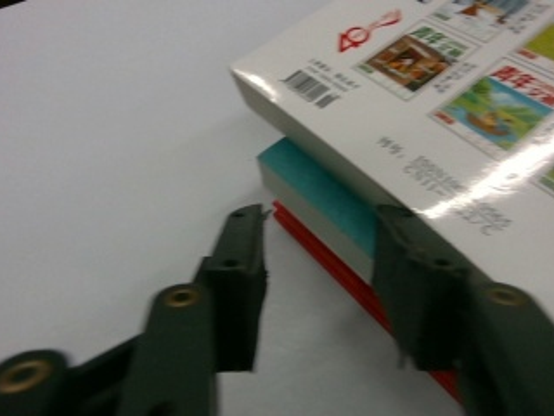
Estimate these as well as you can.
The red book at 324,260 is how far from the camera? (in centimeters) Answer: 15.5 cm
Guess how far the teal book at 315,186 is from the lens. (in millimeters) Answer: 114 mm
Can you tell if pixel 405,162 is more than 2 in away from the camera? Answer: yes
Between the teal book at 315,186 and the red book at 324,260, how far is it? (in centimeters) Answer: 5.1 cm
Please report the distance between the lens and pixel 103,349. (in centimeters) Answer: 15.4 cm
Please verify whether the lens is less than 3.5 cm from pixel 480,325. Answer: no
